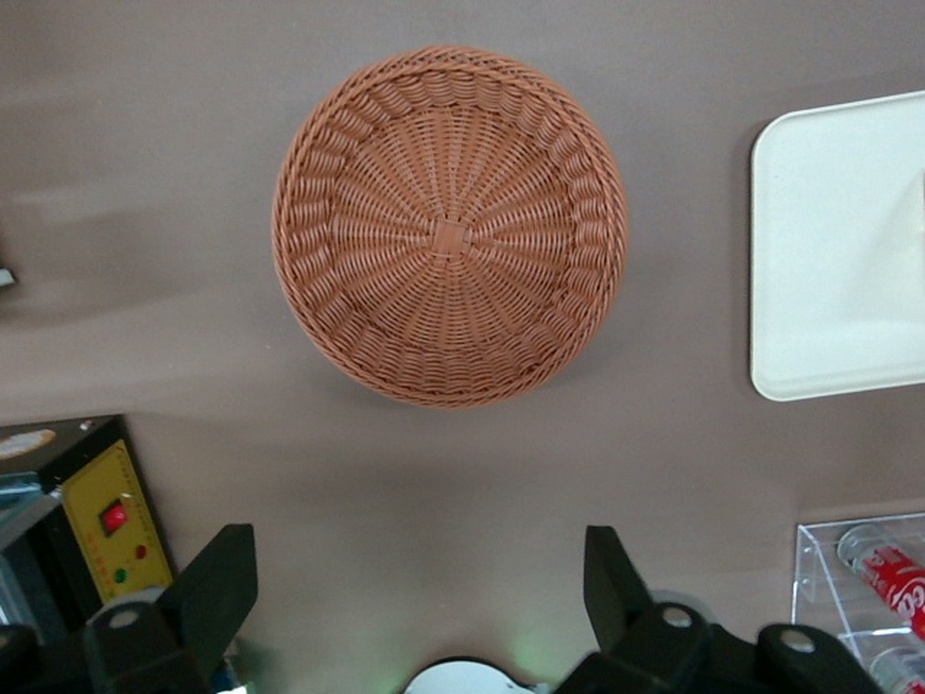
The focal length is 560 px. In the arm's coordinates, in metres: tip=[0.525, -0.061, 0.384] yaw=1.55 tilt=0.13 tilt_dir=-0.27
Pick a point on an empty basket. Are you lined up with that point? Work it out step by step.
Empty basket: at (450, 240)
Going straight down, the gripper lands at: (463, 295)
Gap right in the image ≈ -0.011 m
Gap up in the image ≈ 0.051 m
Image right, in the arm's axes = (cos(yaw), sin(yaw)) = (cos(1.55), sin(1.55)) = (0.021, 1.000)
Image up, in the arm's axes = (-sin(yaw), cos(yaw)) = (-1.000, 0.021)
Move = gap right * image right + gap up * image up = -0.011 * (0.021, 1.000) + 0.051 * (-1.000, 0.021) = (-0.051, -0.010) m
Target = tip + move = (0.525, -0.061) + (-0.051, -0.010) = (0.474, -0.071) m
Distance to move = sqrt((-0.051)^2 + (-0.010)^2) = 0.052 m
Lined up (within 0.02 m)? 0.052 >= 0.02, so no
